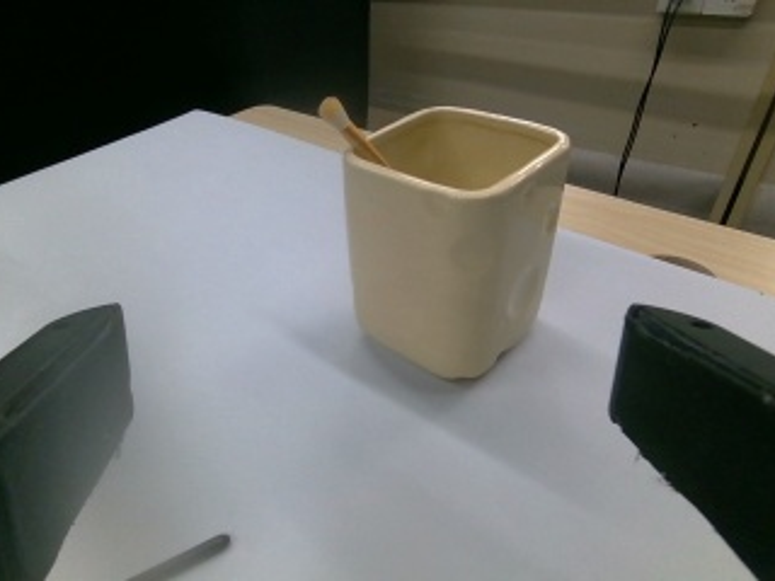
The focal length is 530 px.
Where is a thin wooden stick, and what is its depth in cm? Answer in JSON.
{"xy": [352, 134], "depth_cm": 23.5}
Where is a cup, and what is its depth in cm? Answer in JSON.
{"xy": [454, 236], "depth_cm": 21.0}
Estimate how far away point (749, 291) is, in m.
0.302
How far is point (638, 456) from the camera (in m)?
0.226
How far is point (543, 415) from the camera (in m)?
0.248
